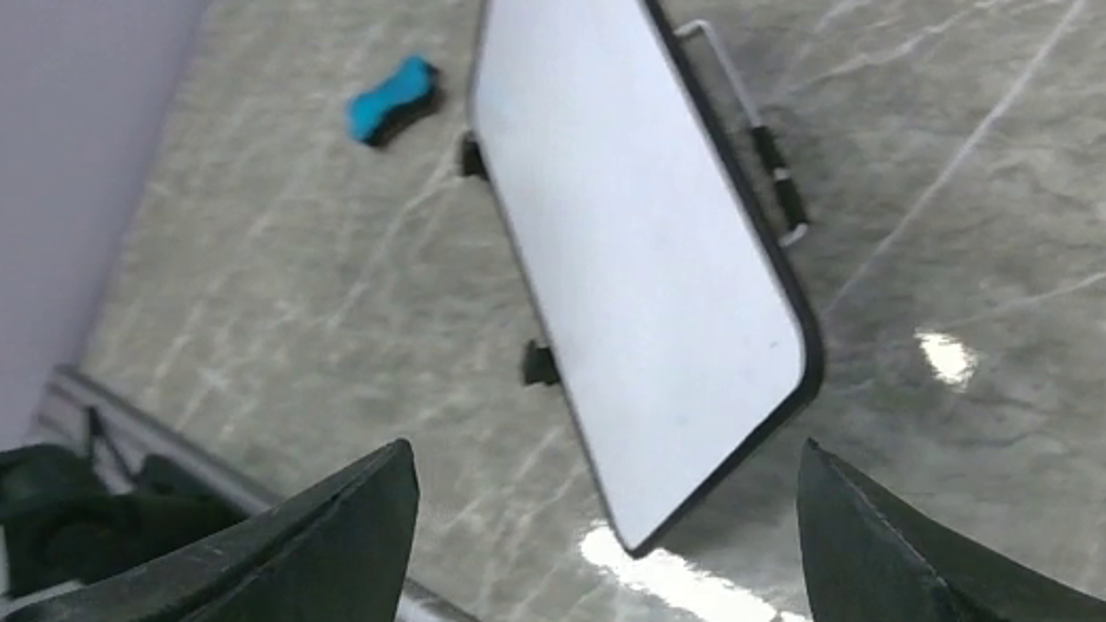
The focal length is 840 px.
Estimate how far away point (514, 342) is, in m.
0.498
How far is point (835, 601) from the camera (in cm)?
11.9
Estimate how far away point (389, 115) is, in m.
0.572
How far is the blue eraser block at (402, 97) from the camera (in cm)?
60.6
